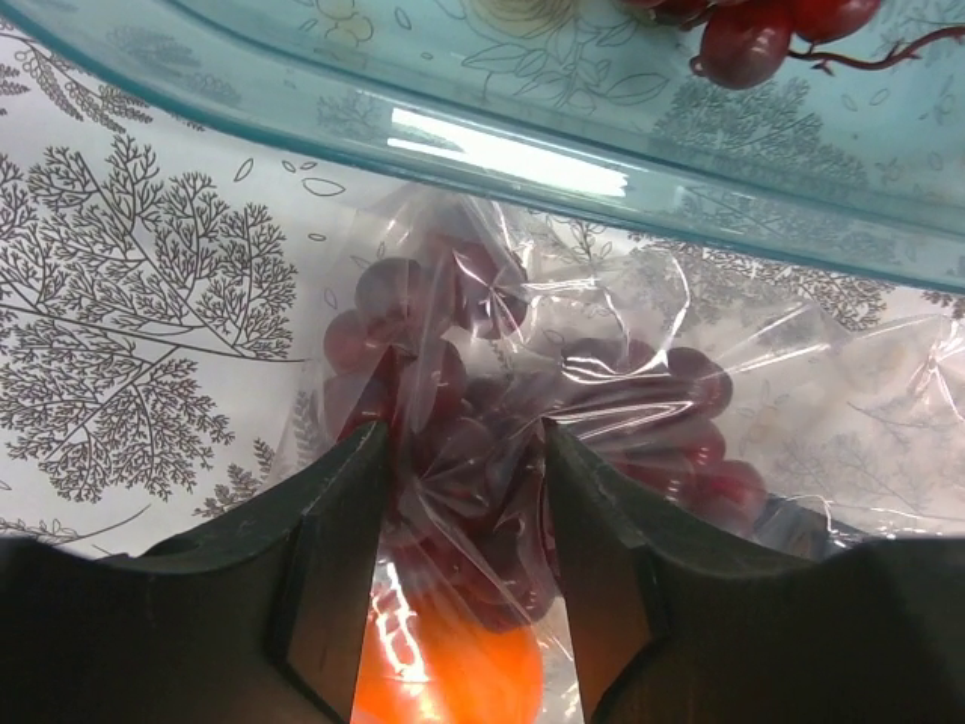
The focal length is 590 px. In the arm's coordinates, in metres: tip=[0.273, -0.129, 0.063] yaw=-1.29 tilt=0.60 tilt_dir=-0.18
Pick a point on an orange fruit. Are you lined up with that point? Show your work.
Orange fruit: at (433, 667)
Spot straight below the gripper: (458, 427)
Gap right in the image ≈ -0.010 m
Gap up in the image ≈ -0.070 m
Image right, in the arm's axes = (cos(yaw), sin(yaw)) = (cos(-1.29), sin(-1.29)) = (0.277, -0.961)
Image up, in the arm's axes = (-sin(yaw), cos(yaw)) = (0.961, 0.277)
Move = gap right · image right + gap up · image up = -0.010 · (0.277, -0.961) + (-0.070) · (0.961, 0.277) = (-0.070, -0.010) m
Target = tip + move = (0.273, -0.129) + (-0.070, -0.010) = (0.203, -0.139) m
Distance to move = √((-0.070)² + (-0.010)²) = 0.071 m
Lined up (within 0.02 m)? 0.071 ≥ 0.02, so no
